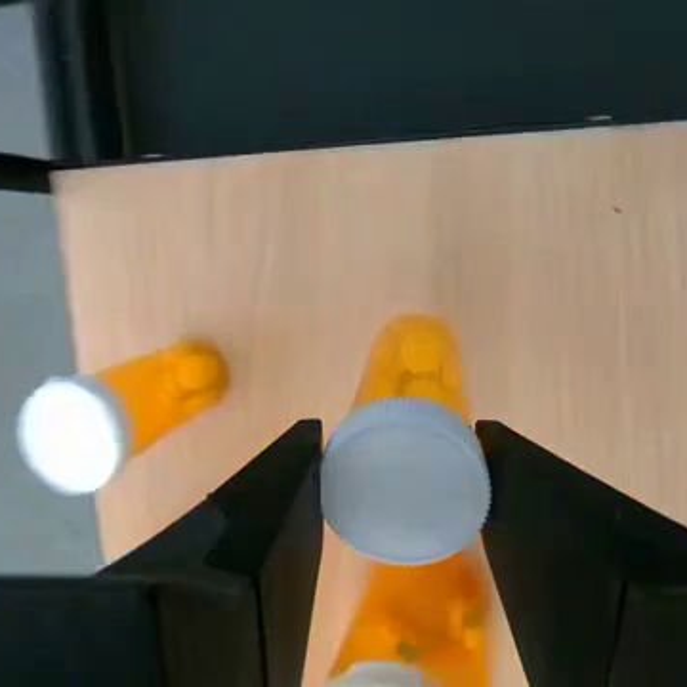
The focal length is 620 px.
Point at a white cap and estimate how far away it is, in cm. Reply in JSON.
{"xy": [405, 470], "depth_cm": 8.6}
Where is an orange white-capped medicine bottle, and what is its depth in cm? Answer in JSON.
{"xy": [96, 418], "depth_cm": 13.3}
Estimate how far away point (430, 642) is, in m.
0.18
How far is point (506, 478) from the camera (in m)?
0.09
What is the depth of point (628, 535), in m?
0.07
